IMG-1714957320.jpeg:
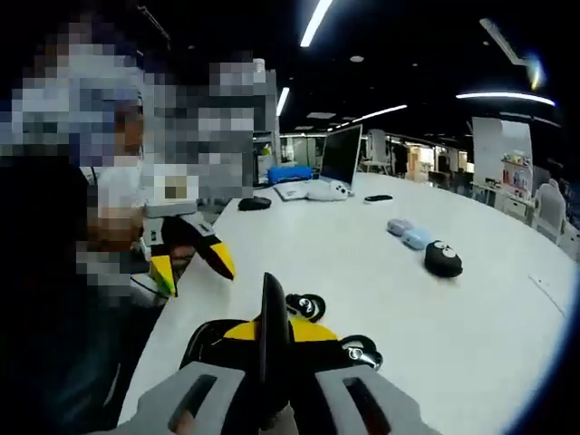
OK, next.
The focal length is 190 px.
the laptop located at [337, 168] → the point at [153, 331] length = 78.1 cm
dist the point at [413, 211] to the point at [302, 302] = 46.3 cm
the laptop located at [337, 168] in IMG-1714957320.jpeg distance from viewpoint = 74.0 cm
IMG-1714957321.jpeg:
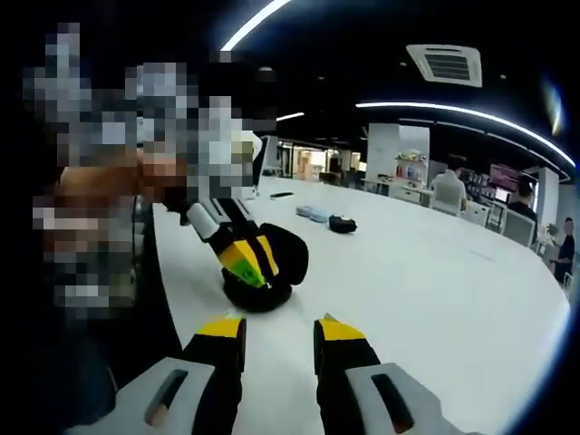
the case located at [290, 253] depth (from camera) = 20.4 cm
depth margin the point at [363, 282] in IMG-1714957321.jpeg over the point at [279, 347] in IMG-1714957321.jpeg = 9.2 cm
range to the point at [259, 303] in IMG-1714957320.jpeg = 19.3 cm
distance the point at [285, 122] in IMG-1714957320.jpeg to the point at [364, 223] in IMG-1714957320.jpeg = 581.9 cm
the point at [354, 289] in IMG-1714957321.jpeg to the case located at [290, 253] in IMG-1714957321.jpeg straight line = 9.6 cm
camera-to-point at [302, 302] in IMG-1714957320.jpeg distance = 17.5 cm
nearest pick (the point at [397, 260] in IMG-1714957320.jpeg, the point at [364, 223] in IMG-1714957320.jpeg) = the point at [397, 260] in IMG-1714957320.jpeg
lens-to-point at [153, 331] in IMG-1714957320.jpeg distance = 14.3 cm
